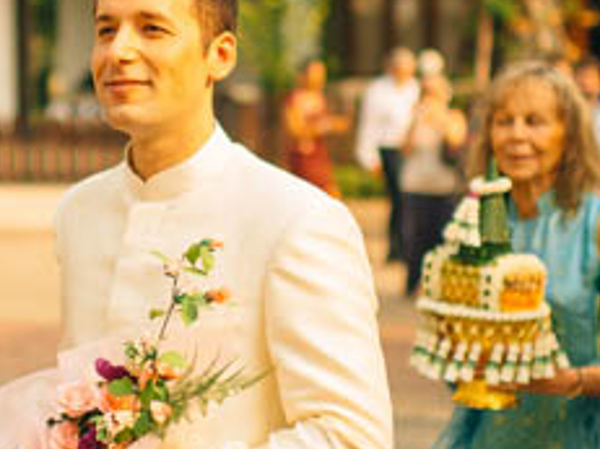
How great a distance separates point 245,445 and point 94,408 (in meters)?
0.29

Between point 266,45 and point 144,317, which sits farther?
point 266,45

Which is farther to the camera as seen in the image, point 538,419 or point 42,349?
point 42,349

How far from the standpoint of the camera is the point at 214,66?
8.92 ft

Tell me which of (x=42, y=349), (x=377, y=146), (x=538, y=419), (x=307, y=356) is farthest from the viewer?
(x=377, y=146)

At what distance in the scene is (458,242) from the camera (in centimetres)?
421

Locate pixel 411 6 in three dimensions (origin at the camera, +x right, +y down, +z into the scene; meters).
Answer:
(2.15, -4.20, 29.71)

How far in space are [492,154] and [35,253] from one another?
14.2 metres

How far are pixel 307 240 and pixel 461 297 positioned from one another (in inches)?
64.4

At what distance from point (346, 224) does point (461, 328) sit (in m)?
1.48

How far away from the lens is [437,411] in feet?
30.7

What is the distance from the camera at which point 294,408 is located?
256cm

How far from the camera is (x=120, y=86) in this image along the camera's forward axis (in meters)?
2.59

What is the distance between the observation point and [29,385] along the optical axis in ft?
8.71

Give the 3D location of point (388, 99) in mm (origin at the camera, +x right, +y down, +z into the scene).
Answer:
(841, -1189, 14717)

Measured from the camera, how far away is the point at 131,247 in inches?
106

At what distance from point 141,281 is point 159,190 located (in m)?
0.17

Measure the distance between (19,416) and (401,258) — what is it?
12.6 m

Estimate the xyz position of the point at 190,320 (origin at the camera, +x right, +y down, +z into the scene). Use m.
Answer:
(-0.17, 0.15, 2.46)

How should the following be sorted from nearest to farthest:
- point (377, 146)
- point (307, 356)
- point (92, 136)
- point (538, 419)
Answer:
point (307, 356) → point (538, 419) → point (377, 146) → point (92, 136)

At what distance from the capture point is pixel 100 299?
2760 millimetres

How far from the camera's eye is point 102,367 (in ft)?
8.14

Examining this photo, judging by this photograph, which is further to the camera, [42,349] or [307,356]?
[42,349]
